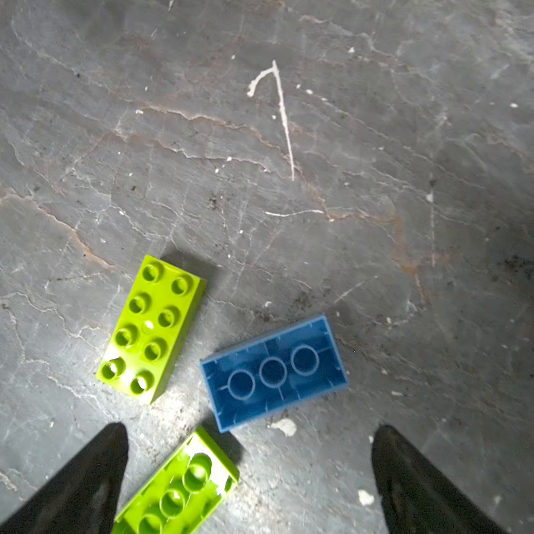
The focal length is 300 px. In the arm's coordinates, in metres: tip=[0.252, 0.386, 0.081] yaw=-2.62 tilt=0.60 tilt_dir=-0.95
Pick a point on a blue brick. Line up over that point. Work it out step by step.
Blue brick: pixel (273, 372)
Spot straight below the gripper: (255, 394)
Offset right in the image ≈ 0.009 m
Offset up in the image ≈ 0.009 m
Image right, in the arm's axes = (cos(yaw), sin(yaw)) = (cos(-2.62), sin(-2.62)) = (-0.867, -0.498)
Image up, in the arm's axes = (-sin(yaw), cos(yaw)) = (0.498, -0.867)
Move = offset right × image right + offset up × image up = 0.009 × (-0.867, -0.498) + 0.009 × (0.498, -0.867) = (-0.003, -0.012) m
Target = tip + move = (0.252, 0.386) + (-0.003, -0.012) = (0.249, 0.374) m
Distance to move = √((-0.003)² + (-0.012)²) = 0.012 m
Lined up before the move (within 0.02 m)? 0.012 < 0.02, so yes
